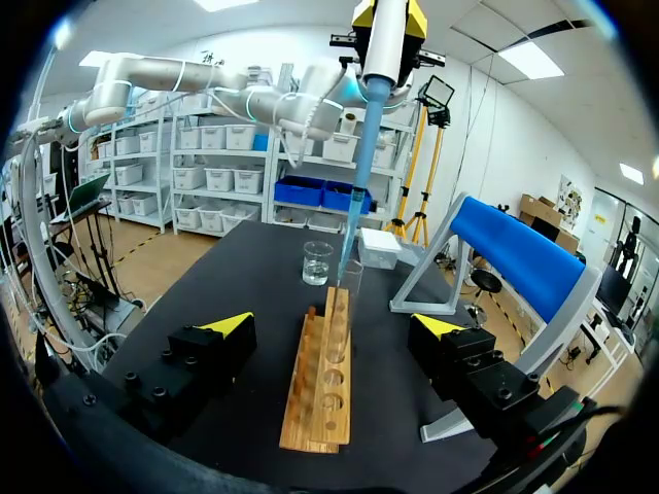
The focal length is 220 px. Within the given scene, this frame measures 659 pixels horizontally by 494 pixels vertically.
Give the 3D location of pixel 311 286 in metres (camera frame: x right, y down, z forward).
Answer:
(-0.050, 0.102, 0.479)

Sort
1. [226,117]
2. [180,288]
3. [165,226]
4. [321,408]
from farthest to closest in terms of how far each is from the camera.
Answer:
[165,226], [226,117], [180,288], [321,408]

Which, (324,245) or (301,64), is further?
(301,64)

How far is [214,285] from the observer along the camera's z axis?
0.410 m

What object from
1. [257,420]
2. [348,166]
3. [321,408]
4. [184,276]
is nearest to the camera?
[321,408]

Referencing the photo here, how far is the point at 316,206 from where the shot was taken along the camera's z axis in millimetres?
1825

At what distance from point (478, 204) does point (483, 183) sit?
2698 mm

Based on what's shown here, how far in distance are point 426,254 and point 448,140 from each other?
2.366 meters

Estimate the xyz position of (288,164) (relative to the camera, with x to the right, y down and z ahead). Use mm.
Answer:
(-501, -857, 2275)

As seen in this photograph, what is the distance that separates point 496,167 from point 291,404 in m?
3.176

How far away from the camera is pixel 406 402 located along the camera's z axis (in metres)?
0.237

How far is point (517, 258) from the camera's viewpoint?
0.185m

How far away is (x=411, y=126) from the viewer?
1.620m

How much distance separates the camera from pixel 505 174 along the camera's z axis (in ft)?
7.156

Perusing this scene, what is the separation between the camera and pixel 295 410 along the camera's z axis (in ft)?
0.636

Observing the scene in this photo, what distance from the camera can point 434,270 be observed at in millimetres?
632

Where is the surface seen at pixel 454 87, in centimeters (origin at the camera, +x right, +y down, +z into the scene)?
(142.9, -181.8, 179.7)

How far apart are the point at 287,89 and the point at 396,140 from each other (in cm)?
116.1

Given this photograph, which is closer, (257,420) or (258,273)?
(257,420)

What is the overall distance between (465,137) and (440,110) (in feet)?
2.532

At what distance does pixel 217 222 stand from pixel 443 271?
8.311 ft

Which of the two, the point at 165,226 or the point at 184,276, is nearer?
the point at 184,276

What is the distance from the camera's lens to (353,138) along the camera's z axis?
1583 mm
